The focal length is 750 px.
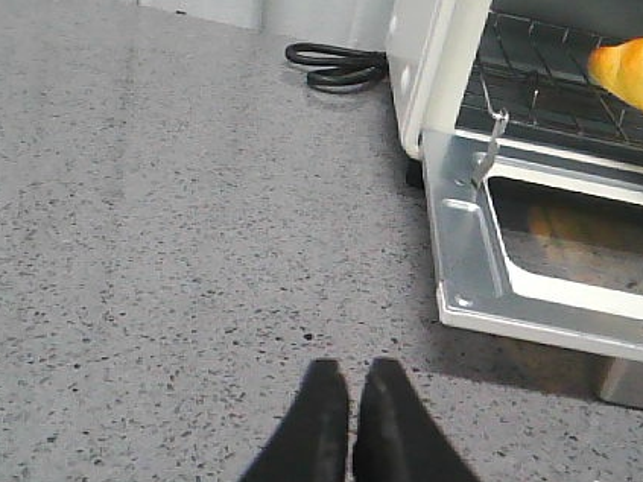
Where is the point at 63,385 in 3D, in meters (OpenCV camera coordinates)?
(-0.088, 0.049, 0.265)

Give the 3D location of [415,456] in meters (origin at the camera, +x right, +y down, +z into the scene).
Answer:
(0.010, 0.024, 0.084)

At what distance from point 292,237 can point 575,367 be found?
0.477ft

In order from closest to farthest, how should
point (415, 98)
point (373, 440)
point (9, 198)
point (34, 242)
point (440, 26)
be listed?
1. point (373, 440)
2. point (34, 242)
3. point (9, 198)
4. point (440, 26)
5. point (415, 98)

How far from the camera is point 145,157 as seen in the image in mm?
419

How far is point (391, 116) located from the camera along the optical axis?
54.6 centimetres

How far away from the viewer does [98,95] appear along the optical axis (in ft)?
1.573

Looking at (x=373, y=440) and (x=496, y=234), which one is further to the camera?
(x=496, y=234)

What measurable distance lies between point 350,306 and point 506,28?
34.1cm

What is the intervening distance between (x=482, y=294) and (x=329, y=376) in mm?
197

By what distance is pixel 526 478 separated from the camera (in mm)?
265

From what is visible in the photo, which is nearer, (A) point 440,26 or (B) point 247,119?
(A) point 440,26

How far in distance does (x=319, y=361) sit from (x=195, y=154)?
339 millimetres

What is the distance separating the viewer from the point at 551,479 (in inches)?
10.53

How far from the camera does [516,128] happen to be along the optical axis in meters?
0.442

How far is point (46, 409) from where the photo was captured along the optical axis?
0.837ft

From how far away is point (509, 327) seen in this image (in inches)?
11.09

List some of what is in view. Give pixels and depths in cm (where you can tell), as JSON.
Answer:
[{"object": "open door", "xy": [601, 300], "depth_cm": 30.6}, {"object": "rack", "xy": [540, 95]}, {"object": "black cable", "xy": [335, 66]}]
